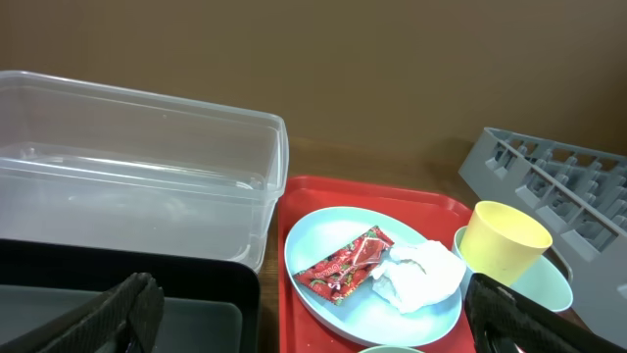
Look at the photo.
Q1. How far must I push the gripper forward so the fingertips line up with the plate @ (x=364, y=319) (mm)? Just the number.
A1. 133

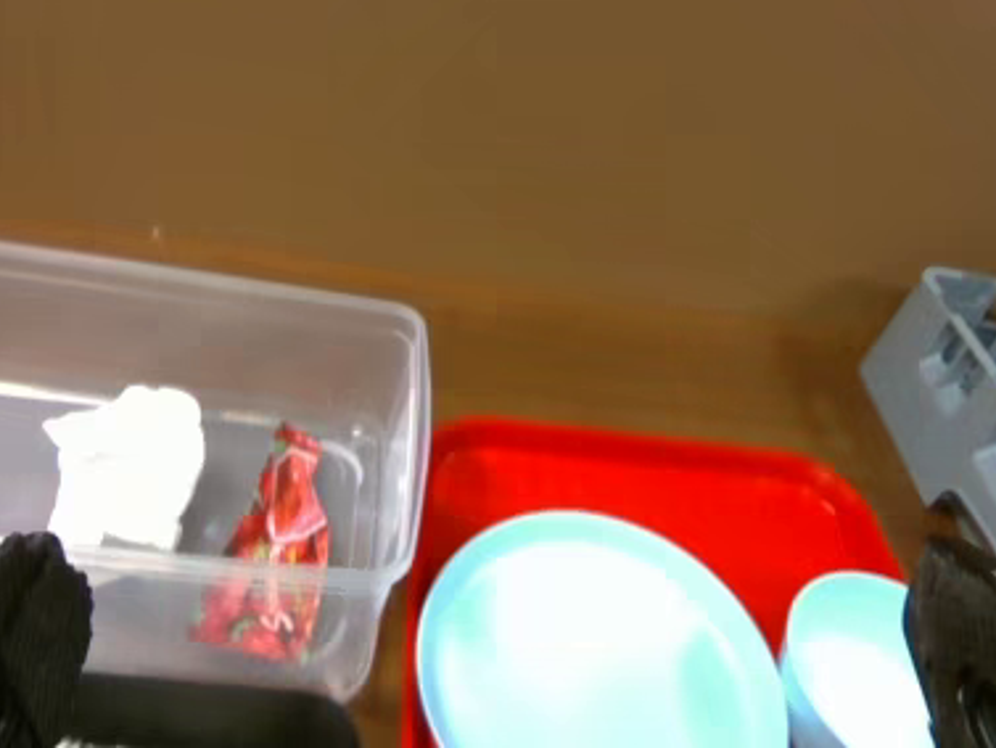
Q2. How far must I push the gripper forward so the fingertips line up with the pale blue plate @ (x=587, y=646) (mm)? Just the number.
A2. 244

